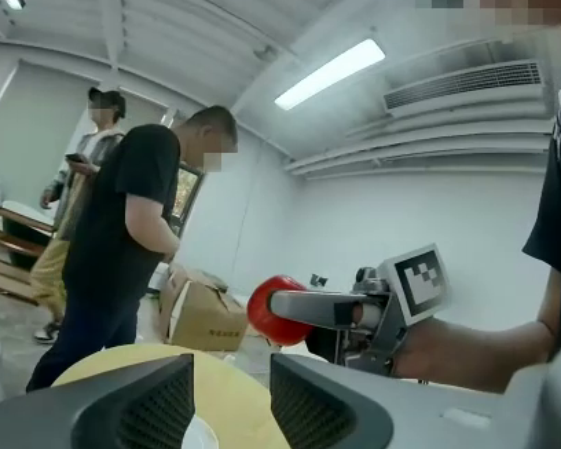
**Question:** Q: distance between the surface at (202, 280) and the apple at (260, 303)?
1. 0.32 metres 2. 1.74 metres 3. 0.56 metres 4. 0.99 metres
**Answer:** 2

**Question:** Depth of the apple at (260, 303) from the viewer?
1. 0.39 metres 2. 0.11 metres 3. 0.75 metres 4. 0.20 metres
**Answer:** 4

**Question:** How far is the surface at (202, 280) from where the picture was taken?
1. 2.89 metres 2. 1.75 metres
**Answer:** 2

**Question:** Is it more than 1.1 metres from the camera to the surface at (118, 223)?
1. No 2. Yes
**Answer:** 1

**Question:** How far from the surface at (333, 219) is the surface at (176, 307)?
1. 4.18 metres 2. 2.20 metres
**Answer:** 2

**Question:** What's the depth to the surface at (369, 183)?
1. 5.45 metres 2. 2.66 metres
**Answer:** 2

